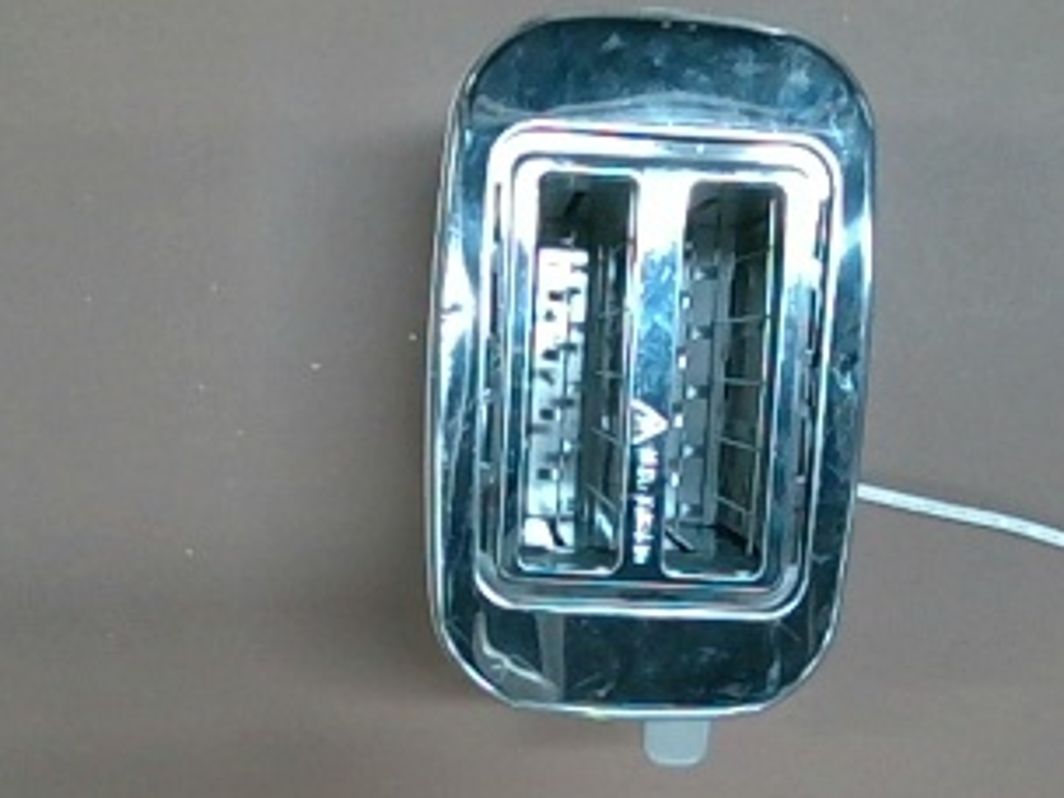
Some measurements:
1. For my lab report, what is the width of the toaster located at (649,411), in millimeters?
155mm
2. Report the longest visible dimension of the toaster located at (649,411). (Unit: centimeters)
24.4cm
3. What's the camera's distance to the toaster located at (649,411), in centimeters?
48.1cm
